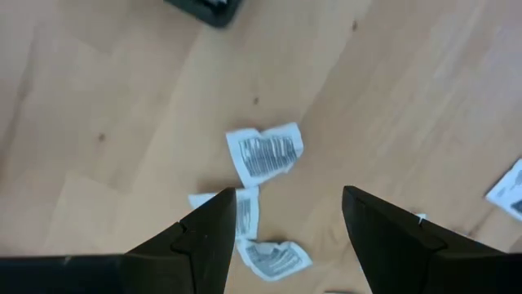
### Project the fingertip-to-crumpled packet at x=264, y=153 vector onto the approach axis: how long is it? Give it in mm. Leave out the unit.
90

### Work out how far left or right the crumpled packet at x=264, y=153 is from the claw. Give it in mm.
left by 9

